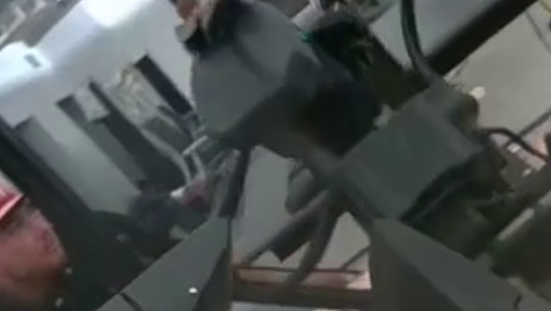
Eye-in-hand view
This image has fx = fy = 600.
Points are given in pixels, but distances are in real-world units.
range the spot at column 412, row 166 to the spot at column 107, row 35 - 514.5 cm.
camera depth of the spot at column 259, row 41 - 27.1 cm.
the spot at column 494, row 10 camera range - 98.4 cm.
